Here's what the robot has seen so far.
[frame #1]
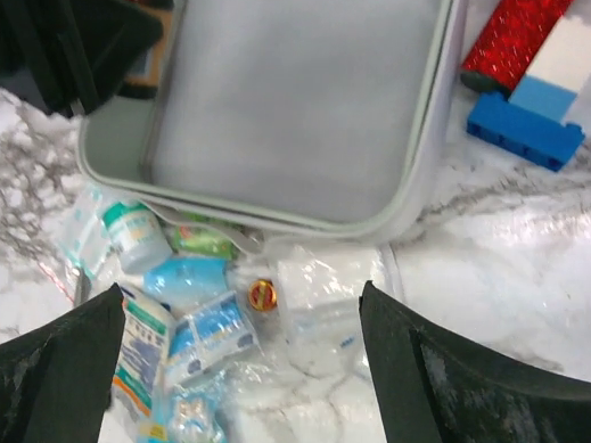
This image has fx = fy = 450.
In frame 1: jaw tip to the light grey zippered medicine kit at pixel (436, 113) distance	0.17 meters.
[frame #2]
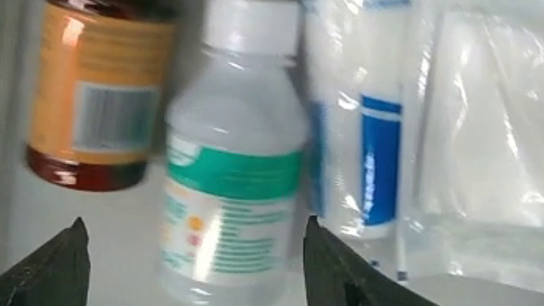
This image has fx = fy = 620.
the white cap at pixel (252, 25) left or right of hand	Right.
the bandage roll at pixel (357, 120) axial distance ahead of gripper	0.05 meters.
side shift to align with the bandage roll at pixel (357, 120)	Right by 0.05 meters.
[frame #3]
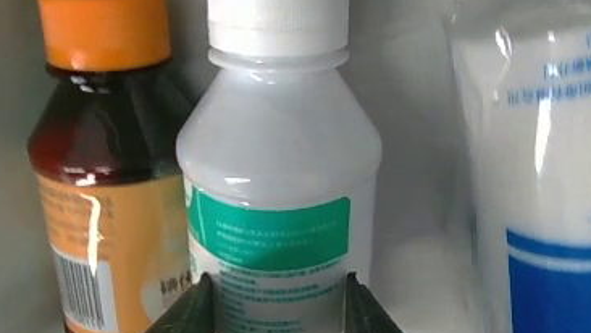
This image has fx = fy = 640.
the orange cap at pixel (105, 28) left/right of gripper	Left.
